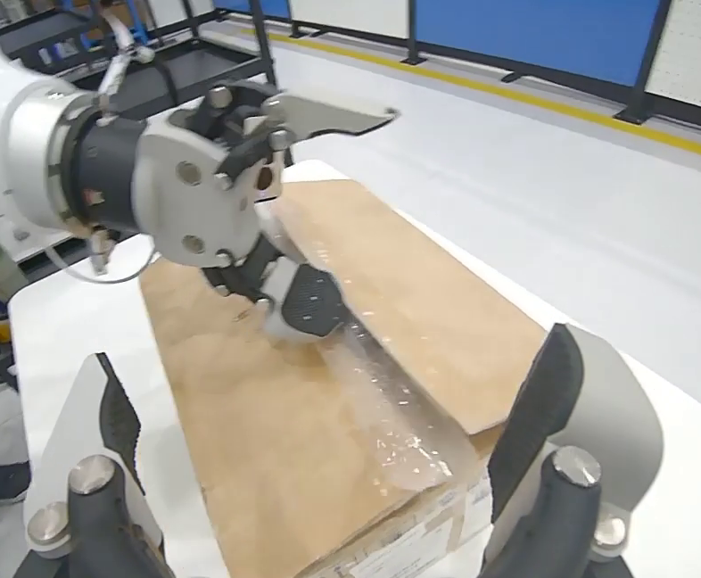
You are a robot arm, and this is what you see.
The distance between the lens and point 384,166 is 6.4 feet.
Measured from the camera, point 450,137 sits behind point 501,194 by 1.2 feet.
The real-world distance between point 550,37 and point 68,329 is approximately 8.1 feet.
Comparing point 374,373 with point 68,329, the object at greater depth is point 68,329.
